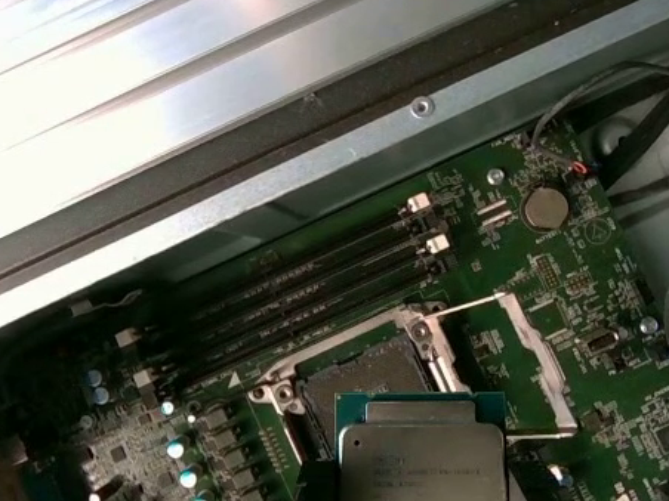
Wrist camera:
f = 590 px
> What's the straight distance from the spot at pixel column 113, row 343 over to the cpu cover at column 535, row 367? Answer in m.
That's roughly 0.203 m.
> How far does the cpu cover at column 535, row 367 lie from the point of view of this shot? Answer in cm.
27.2 cm or so.
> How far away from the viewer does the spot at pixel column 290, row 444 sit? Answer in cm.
Its depth is about 28.1 cm.
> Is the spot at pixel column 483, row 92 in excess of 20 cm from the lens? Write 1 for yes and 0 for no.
0
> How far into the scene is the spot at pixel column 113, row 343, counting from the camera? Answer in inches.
It's roughly 11.6 in from the lens.
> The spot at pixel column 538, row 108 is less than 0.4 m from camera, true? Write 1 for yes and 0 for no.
1
